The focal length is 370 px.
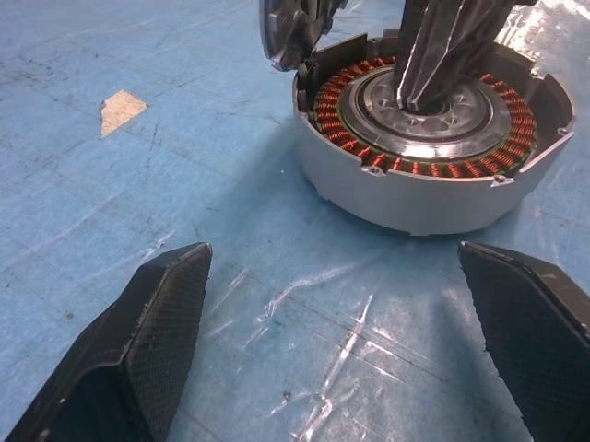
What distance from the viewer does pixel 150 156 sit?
6.15 inches

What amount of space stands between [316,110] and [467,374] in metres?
0.096

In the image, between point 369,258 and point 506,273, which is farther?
point 369,258

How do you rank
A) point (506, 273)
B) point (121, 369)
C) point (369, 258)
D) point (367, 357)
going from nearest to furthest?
point (121, 369)
point (506, 273)
point (367, 357)
point (369, 258)

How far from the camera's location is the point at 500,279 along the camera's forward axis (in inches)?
3.26

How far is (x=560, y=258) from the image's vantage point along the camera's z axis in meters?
0.119

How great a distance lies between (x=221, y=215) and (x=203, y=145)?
0.142 feet

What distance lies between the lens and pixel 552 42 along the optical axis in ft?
0.710

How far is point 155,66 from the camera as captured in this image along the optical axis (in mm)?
206

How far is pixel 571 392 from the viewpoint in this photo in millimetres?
61

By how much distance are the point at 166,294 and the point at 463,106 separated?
11.2 centimetres

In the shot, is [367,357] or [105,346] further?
[367,357]

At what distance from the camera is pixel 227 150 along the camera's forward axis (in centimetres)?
15.8

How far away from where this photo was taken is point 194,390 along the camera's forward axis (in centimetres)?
9.5

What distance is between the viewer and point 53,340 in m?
0.104

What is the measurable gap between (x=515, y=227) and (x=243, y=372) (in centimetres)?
10.4

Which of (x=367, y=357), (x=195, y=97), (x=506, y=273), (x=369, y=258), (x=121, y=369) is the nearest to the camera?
(x=121, y=369)

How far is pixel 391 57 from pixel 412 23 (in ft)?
0.108

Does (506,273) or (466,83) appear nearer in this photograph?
(506,273)

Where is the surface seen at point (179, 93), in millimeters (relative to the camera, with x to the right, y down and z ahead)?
(-62, -68, 187)

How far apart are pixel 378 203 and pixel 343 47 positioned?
73mm

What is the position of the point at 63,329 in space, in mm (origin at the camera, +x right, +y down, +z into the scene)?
(-69, 31, 106)

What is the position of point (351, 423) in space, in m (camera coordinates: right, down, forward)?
(0.014, 0.050, 0.090)
